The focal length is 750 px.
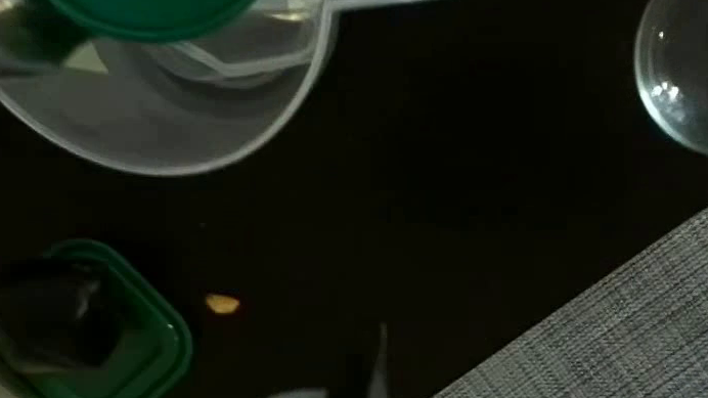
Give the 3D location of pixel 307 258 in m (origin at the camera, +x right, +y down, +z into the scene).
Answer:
(-0.023, 0.031, 0.389)

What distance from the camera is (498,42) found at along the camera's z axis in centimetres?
36.4

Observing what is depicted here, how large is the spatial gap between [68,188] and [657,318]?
30.8cm

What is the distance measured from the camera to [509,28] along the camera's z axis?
1.190ft

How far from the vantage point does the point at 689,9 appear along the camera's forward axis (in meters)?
0.290

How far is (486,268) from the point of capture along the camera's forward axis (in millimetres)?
378

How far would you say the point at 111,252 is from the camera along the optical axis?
396mm

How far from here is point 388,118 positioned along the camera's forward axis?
1.230 ft

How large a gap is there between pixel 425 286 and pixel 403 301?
0.014 metres

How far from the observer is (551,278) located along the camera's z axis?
37.4 cm

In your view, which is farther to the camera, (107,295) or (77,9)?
(107,295)

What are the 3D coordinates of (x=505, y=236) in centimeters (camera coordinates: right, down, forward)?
(7.7, 1.9, 37.4)

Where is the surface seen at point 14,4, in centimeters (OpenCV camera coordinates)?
(-10.7, -6.1, 26.1)

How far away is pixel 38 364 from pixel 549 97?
281 mm

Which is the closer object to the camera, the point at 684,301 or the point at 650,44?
the point at 650,44

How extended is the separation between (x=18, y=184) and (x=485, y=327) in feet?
0.812

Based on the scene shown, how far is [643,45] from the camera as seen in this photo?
0.323 metres

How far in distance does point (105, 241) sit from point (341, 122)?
13.6 cm

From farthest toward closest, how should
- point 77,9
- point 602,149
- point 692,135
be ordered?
point 602,149 > point 692,135 > point 77,9

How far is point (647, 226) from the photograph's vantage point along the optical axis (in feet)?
1.197

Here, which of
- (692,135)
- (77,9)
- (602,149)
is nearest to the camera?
(77,9)

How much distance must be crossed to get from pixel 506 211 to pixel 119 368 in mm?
219

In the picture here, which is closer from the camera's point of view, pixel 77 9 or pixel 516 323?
pixel 77 9
